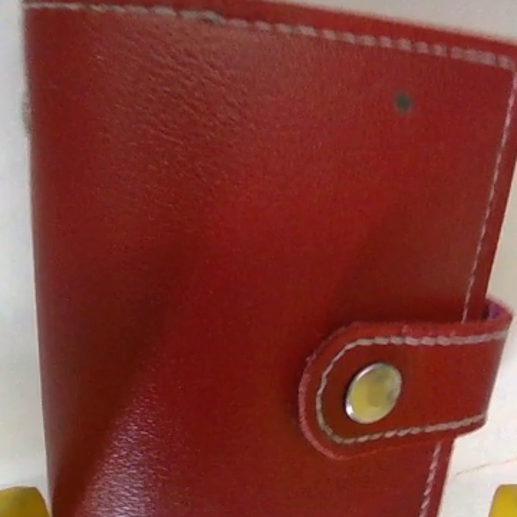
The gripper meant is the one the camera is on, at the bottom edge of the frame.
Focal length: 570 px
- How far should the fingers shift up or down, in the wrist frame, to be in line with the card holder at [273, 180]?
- 5.4 cm up.
